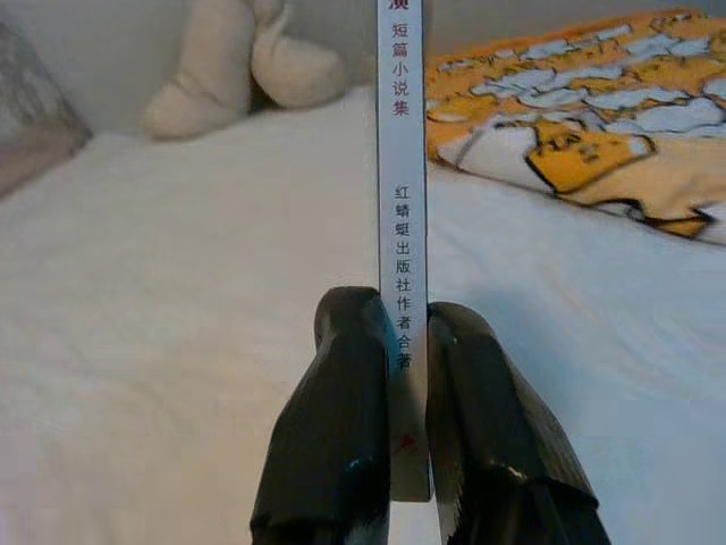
Let me know the depth of the book located at (403, 217). Answer: roughly 3.6 in
Measure the straight-line distance from the surface at (290, 243) to the surface at (25, 430). Answer: roughly 10.9 in
i need the depth for the surface at (290, 243) Answer: roughly 19.5 in
What distance is there between the book located at (403, 217) and the surface at (69, 419)? Answer: roughly 13.5 in
Give the 3D distance separating the surface at (290, 126) and the surface at (321, 106). Answer: roughly 4.8 in
